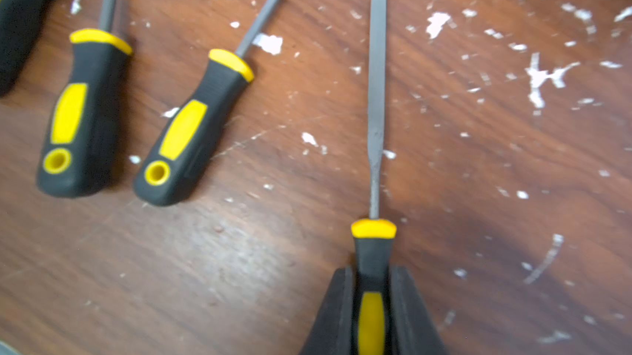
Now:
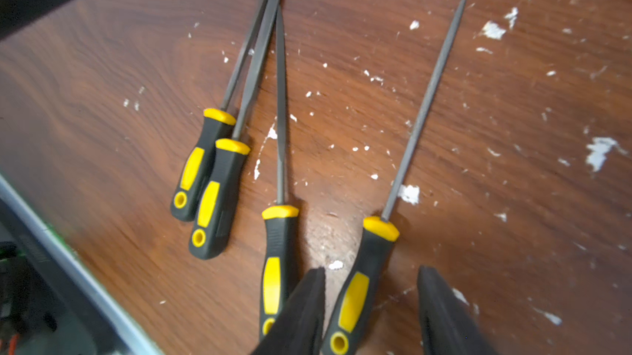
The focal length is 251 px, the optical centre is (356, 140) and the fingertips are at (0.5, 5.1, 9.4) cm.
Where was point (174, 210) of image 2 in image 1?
out of view
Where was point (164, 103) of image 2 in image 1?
out of view
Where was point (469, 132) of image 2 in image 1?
out of view
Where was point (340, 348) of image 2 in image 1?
[158, 178]
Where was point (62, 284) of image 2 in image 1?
out of view
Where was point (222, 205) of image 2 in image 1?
[4, 22]
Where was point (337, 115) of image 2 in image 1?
out of view
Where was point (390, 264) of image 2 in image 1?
[240, 110]
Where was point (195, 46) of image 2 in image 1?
out of view
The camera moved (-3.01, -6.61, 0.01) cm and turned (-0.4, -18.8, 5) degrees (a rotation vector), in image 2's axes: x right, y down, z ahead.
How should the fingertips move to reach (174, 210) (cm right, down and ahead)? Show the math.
In image 1: out of view, so can't triangulate
Depth by eye ≈ 14.2 cm
Right of the camera ≈ -10.4 cm
Down from the camera ≈ 3.7 cm
From the fingertips = (right, down, depth) − fingertips = (-10.4, 3.7, 14.2) − (0.5, 5.1, 9.4) = (-10.9, -1.4, 4.8) cm
Would closing now pinch that exact spot? no
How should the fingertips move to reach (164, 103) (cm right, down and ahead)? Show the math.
In image 1: out of view, so can't triangulate
Depth by eye ≈ 17.9 cm
Right of the camera ≈ -13.8 cm
Down from the camera ≈ -2.5 cm
From the fingertips = (right, down, depth) − fingertips = (-13.8, -2.5, 17.9) − (0.5, 5.1, 9.4) = (-14.3, -7.6, 8.5) cm
Would closing now pinch that exact spot? no
